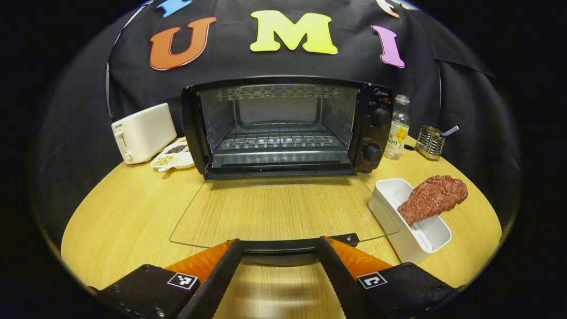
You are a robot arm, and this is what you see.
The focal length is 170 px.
the spot at pixel (338, 218) depth value (centimetres): 21.3
the spot at pixel (280, 123) depth (from camera) (centimetres): 46.0
farther from lens, the black electric oven at (283, 125) or the white tray at (392, 210): black electric oven
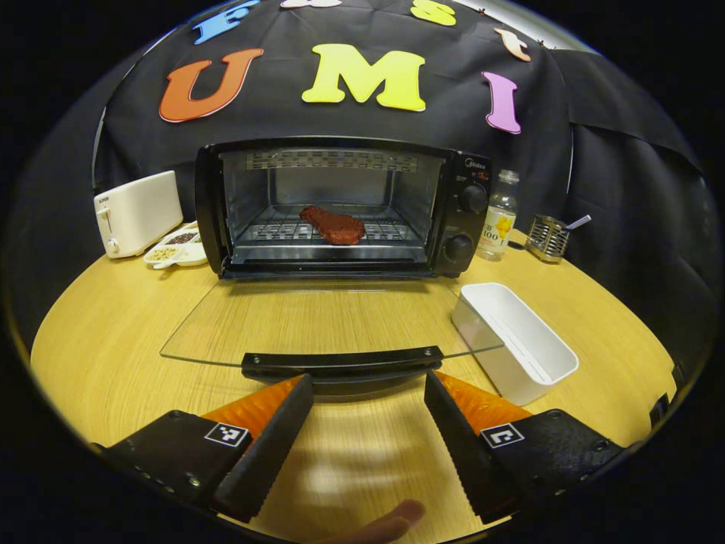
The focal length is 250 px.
the spot at pixel (347, 344) depth value (centimetres): 22.3
the spot at pixel (270, 118) depth (from camera) (centimetres): 46.8
farther from lens, the door handle at (343, 363) or the electric oven at (339, 208): electric oven
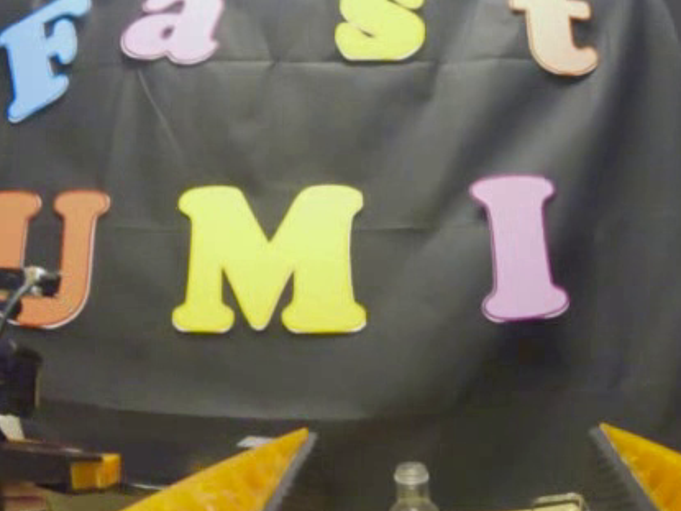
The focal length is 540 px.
the spot at pixel (614, 105) depth value (centimetres): 94.3
the spot at pixel (35, 339) depth (from camera) (centimetres): 91.4
